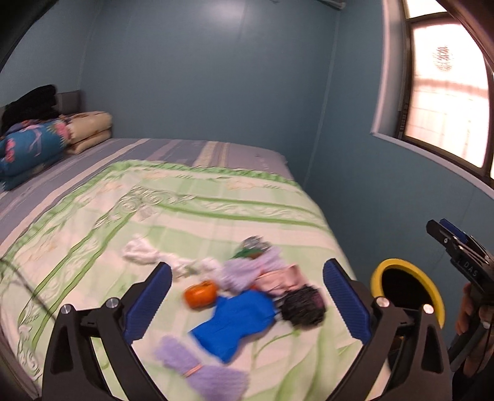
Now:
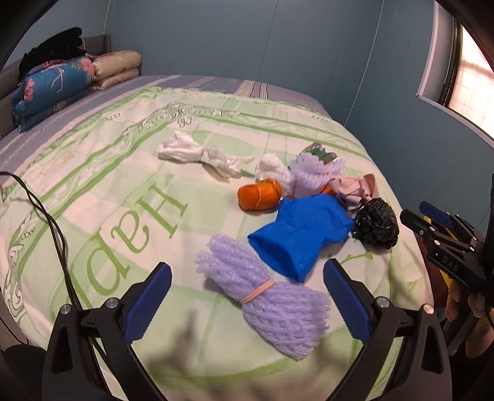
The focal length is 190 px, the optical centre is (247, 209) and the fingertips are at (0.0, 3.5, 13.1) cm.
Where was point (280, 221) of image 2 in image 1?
[211, 321]
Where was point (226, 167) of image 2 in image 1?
[175, 269]
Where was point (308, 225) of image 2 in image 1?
[232, 322]
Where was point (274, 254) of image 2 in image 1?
[205, 346]
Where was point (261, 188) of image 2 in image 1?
[200, 291]
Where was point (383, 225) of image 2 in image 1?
[301, 314]
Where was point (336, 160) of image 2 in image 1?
[270, 249]
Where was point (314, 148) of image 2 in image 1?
[246, 246]
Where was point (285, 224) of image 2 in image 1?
[214, 323]
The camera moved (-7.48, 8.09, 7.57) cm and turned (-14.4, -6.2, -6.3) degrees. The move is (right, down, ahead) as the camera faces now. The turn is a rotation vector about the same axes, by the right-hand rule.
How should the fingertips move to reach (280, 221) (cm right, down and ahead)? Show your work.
Same point in image 1: (211, 321)
Lens distortion: too large to triangulate
Estimated depth ≈ 20.2 cm
Right of the camera = (x − centre x) × depth / focal length = (280 − 247) × 20.2 / 190 = 3.5 cm
Down from the camera = (y − centre y) × depth / focal length = (221 − 209) × 20.2 / 190 = 1.3 cm
From the fingertips = (right, down, depth) − fingertips = (3.5, 1.3, 20.2) − (0.0, 3.5, 13.1) = (3.5, -2.2, 7.1) cm
Would closing now pinch that exact spot? no
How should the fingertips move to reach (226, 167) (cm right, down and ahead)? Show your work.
Same point in image 1: (175, 269)
Lens distortion: too large to triangulate
Estimated depth ≈ 29.4 cm
Right of the camera ≈ -3.3 cm
Down from the camera ≈ -6.7 cm
From the fingertips = (right, down, depth) − fingertips = (-3.3, -6.7, 29.4) − (0.0, 3.5, 13.1) = (-3.3, -10.2, 16.3) cm
Would closing now pinch that exact spot? no
